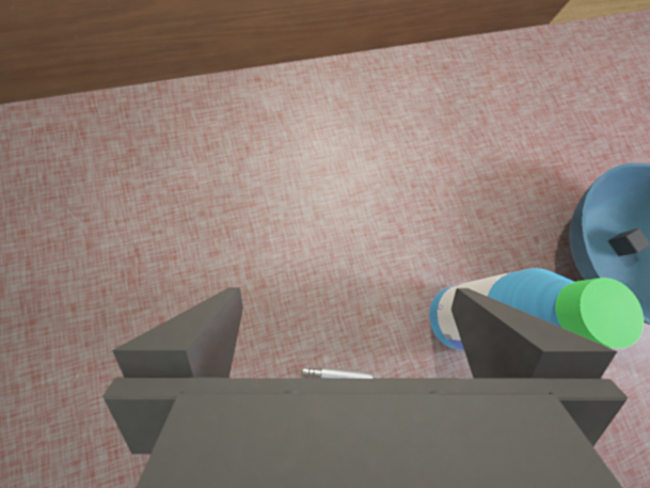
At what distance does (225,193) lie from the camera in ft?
0.854

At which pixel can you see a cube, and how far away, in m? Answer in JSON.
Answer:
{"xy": [629, 242], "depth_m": 0.272}

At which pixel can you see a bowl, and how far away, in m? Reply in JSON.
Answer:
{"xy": [616, 215], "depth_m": 0.294}

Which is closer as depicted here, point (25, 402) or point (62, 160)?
point (25, 402)

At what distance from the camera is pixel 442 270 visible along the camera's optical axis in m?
0.266

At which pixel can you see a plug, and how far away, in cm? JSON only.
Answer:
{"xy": [336, 373], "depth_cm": 22.9}

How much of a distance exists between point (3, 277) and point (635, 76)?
0.626 m

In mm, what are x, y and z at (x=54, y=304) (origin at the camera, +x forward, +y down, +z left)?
(225, 44, 196)

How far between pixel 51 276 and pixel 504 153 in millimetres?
398

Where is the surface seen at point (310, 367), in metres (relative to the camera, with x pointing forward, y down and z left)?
(0.235, 0.093, 0.011)

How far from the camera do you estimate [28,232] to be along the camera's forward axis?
23.5 cm

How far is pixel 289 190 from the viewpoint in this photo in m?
0.268

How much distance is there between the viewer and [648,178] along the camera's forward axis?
0.274 m

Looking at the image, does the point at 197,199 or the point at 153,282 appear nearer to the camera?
the point at 153,282

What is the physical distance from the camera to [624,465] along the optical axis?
0.245 m

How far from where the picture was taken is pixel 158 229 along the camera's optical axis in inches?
9.71

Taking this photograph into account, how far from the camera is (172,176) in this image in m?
0.259

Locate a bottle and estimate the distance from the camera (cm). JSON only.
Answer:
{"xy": [554, 303], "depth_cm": 15.1}

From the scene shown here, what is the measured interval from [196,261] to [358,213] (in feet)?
0.452

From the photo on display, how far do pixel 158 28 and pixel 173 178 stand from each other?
35.7cm
